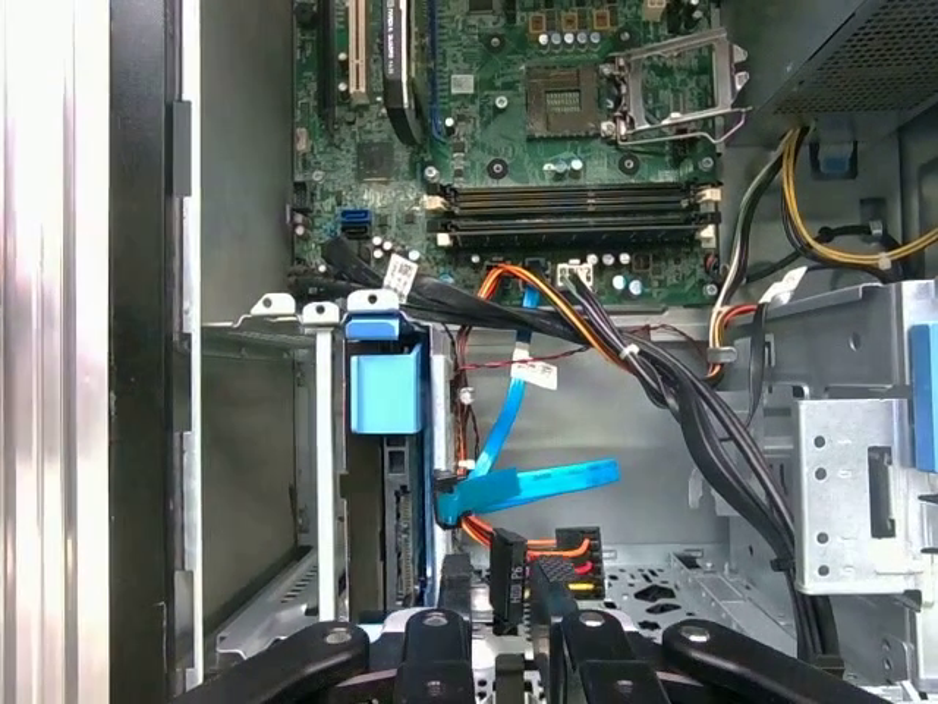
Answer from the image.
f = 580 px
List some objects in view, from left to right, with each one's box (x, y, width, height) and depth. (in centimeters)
silver metal bracket: [215, 551, 105, 108]; 23.5 cm
silver metal bracket: [251, 293, 45, 25]; 19.9 cm
green motherboard: [293, 0, 427, 307]; 33.7 cm
silver metal bracket: [300, 302, 41, 318]; 19.4 cm
black cable bundle: [302, 238, 283, 107]; 26.8 cm
blue plastic latch: [344, 315, 56, 25]; 18.9 cm
silver metal bracket: [346, 289, 54, 25]; 19.3 cm
blue plastic latch: [349, 345, 75, 89]; 19.3 cm
black cable bundle: [570, 277, 270, 384]; 24.3 cm
silver metal bracket: [602, 28, 147, 119]; 31.0 cm
black cable bundle: [745, 214, 164, 71]; 33.0 cm
yellow cable: [783, 129, 155, 138]; 30.8 cm
silver metal bracket: [794, 399, 144, 195]; 17.9 cm
blue plastic latch: [909, 323, 29, 149]; 17.5 cm

